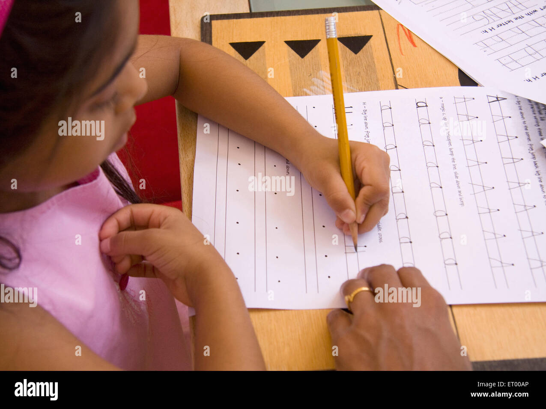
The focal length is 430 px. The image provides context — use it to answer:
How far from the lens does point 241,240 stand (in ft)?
1.69

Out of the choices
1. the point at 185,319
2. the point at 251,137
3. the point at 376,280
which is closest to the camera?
the point at 376,280

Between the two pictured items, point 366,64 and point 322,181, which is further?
point 366,64

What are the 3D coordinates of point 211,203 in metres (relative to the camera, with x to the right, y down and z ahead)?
(-0.08, 0.00, 0.54)

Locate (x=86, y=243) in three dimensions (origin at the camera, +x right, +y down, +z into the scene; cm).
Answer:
(-23, 5, 52)

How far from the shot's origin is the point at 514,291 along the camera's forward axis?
47 centimetres

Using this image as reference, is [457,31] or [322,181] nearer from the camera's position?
[322,181]

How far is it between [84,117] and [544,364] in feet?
1.74

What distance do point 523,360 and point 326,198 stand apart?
0.89 feet

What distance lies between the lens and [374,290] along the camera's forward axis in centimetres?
46

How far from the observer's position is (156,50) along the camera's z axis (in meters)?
0.64

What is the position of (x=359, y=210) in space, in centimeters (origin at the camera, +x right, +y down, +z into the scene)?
(10, 1, 51)

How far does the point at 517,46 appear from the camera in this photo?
672 millimetres

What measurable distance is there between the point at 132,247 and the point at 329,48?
1.06ft

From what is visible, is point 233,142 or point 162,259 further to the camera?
point 233,142

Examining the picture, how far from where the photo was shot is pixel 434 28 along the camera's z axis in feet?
2.28

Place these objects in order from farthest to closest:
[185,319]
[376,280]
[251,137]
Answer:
[185,319] → [251,137] → [376,280]

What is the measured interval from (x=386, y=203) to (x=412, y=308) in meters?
0.13

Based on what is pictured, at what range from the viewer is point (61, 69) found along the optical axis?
40 centimetres

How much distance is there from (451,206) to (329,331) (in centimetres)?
22

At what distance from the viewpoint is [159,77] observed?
0.63m

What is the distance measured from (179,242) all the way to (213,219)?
5 centimetres

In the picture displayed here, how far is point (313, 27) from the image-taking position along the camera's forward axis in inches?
27.8
